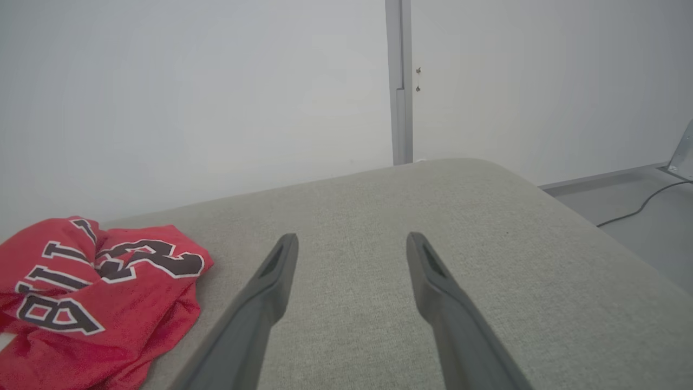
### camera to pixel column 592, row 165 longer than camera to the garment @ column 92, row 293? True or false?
True.

